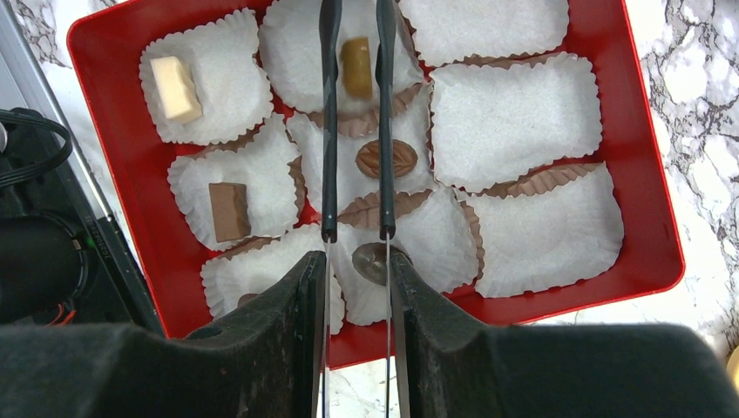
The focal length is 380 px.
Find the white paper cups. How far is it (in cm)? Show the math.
Pixel: (514, 122)
Endpoints: (432, 132), (600, 113)
Apparent size = sqrt((600 - 432)^2 + (132 - 113)^2) = 169 px
Real size ≈ 8.8 cm
Distance from the camera = focal length * real size / apparent size = 380 * 8.8 / 169 = 19.8 cm
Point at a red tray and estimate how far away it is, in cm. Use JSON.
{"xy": [645, 131], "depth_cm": 16.6}
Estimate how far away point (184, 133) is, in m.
0.232
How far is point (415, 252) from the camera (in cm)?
22.6
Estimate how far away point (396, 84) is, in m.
0.214
